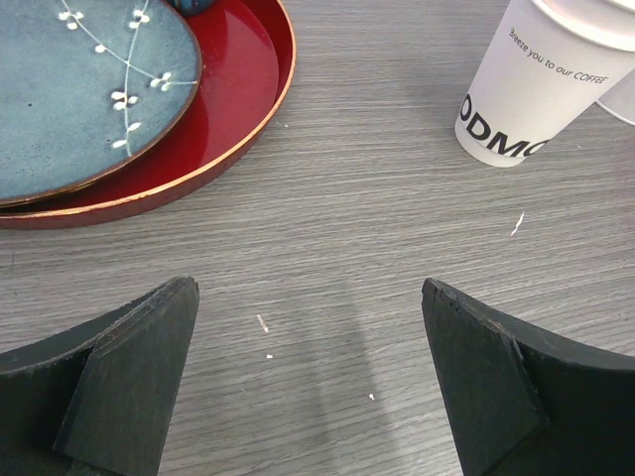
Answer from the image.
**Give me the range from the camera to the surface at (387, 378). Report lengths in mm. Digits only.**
201

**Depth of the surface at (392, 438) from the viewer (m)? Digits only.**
0.187

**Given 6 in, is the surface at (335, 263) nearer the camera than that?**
No.

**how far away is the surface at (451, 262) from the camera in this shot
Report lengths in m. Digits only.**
0.242

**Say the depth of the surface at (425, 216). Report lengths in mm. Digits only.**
256

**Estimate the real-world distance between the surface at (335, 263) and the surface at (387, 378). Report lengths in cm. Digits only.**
6.9

